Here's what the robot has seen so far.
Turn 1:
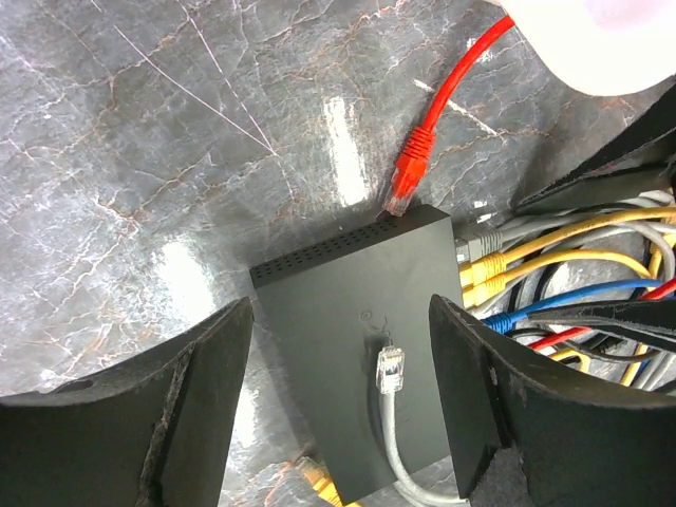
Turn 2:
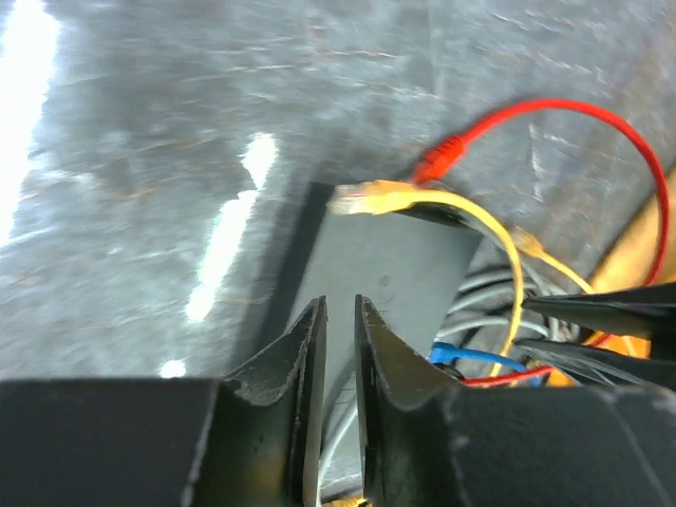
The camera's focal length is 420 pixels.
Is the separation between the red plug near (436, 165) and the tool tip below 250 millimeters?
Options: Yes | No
Yes
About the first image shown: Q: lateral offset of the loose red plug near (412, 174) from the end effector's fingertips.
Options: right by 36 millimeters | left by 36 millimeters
right by 36 millimeters
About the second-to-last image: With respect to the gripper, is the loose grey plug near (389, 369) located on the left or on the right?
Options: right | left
right
